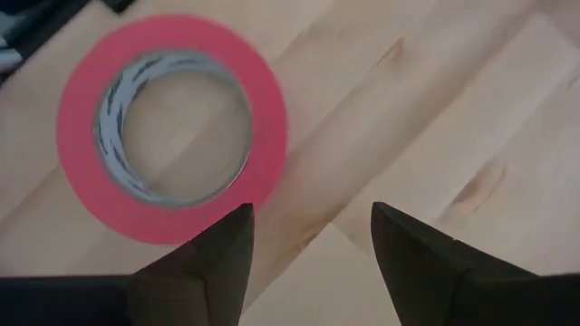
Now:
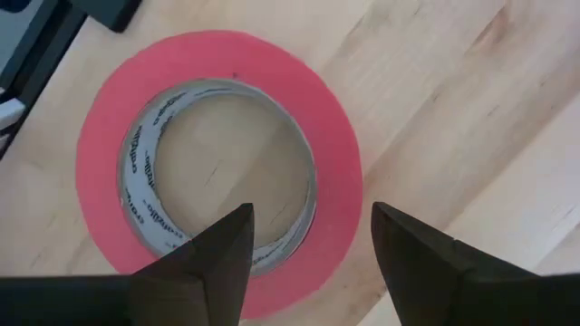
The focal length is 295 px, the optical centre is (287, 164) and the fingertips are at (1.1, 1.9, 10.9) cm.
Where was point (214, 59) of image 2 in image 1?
[188, 35]
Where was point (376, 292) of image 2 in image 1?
[297, 245]
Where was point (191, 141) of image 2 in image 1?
[159, 104]
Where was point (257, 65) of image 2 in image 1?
[220, 44]
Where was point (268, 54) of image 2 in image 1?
[229, 38]
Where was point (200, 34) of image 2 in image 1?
[181, 17]
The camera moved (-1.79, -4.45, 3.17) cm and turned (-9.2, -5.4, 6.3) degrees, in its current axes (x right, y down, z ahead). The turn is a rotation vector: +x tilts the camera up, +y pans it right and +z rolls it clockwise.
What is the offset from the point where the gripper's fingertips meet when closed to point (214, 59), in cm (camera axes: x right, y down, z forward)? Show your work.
Match in image 1: (188, 35)
Lens distortion: small
Without the rotation = (188, 35) rotated by (9.2, 5.4, -6.3) degrees = (194, -10)
Parallax in y = -10 − 59 = -69 px
Pixels from centre = -10 − 164 = -174 px
Depth = (focal length × move down − pixels from centre × move ahead) ÷ parallax = (295 × (-4.45) − (-174) × 3.17) ÷ (-69) = (-1312.75 − (-551.58)) ÷ (-69) = -761.17 ÷ (-69) = 11.0 cm
Right of the camera = (x − centre x) × depth ÷ focal length = (214 − 287) × 11.0 ÷ 295 = -2.7 cm
Down from the camera = (y − centre y) × depth ÷ focal length = (59 − 164) × 11.0 ÷ 295 = -3.9 cm
Offset = (right, down, depth) − fingertips = (-2.7, -3.9, 11.0) − (1.1, 1.9, 10.9) = (-3.8, -5.8, 0.1) cm
Between the fingers? no
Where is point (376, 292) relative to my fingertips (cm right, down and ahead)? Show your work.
Match in image 1: (297, 245)
Lens distortion: small
Without the rotation = (297, 245) rotated by (9.2, 5.4, -6.3) degrees = (330, 193)
Parallax in y = 193 − 292 = -99 px
Pixels from centre = 193 − 164 = 29 px
Depth = (focal length × move down − pixels from centre × move ahead) ÷ parallax = (295 × (-4.45) − 29 × 3.17) ÷ (-99) = (-1312.75 − 91.93) ÷ (-99) = -1404.68 ÷ (-99) = 14.2 cm
Right of the camera = (x − centre x) × depth ÷ focal length = (376 − 287) × 14.2 ÷ 295 = 4.3 cm
Down from the camera = (y − centre y) × depth ÷ focal length = (292 − 164) × 14.2 ÷ 295 = 6.2 cm
Offset = (right, down, depth) − fingertips = (4.3, 6.2, 14.2) − (1.1, 1.9, 10.9) = (3.2, 4.3, 3.3) cm
Between the fingers? no
